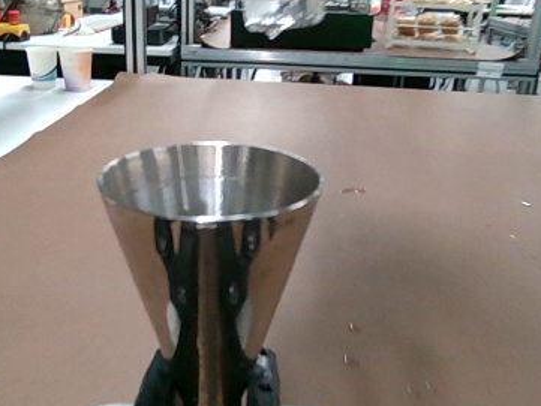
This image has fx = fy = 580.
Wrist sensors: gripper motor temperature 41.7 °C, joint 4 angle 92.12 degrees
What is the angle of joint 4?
Joint 4 is at 92.12 degrees.

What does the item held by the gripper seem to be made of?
It seems to be made of shiny, polished metal.

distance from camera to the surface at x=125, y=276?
Maybe 494 millimeters.

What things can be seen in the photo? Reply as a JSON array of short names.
["shiny metal cup", "black gripper fingers", "two paper cups", "brown paper covering", "metal frame", "white rack", "dark green box", "small scattered bits"]

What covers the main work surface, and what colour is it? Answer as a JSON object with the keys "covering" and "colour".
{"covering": "paper", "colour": "brown"}

